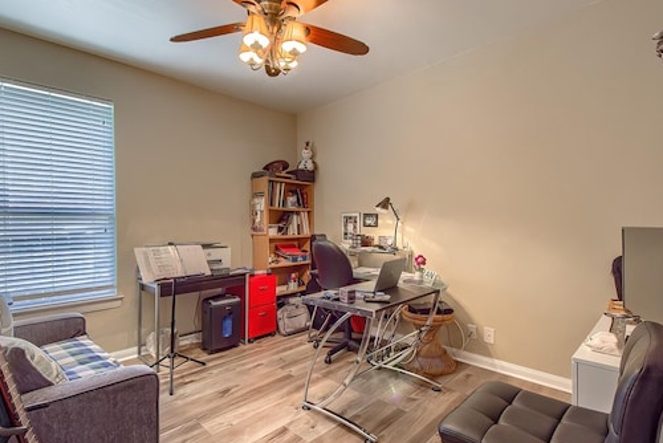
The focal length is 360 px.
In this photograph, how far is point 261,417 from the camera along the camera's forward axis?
2.28m

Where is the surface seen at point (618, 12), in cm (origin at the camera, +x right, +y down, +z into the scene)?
(182, -134, 228)

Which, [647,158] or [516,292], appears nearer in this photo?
[647,158]

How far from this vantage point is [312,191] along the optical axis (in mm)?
4427

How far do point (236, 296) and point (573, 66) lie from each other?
11.1 ft

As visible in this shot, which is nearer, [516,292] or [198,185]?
[516,292]

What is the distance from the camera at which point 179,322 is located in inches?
136

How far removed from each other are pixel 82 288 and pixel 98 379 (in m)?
1.96

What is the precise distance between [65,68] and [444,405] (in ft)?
12.3

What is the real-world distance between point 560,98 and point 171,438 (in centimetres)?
331

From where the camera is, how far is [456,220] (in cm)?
312

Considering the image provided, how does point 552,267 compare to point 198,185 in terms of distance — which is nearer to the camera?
point 552,267

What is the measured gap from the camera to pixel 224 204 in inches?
151

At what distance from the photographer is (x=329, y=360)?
10.2ft

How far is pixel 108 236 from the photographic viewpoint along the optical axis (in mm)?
3032

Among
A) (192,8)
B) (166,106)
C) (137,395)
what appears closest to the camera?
(137,395)

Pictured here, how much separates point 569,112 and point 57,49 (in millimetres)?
3866

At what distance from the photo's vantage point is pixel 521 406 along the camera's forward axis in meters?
1.54

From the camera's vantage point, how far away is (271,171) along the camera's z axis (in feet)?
13.1

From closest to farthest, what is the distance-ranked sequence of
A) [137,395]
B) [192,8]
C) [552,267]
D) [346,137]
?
[137,395]
[192,8]
[552,267]
[346,137]

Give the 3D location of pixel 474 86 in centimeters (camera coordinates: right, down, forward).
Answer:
(118, -112, 296)

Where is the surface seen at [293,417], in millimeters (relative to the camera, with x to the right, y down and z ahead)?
(-239, 1199, 2282)

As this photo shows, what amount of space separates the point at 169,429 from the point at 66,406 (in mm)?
1081
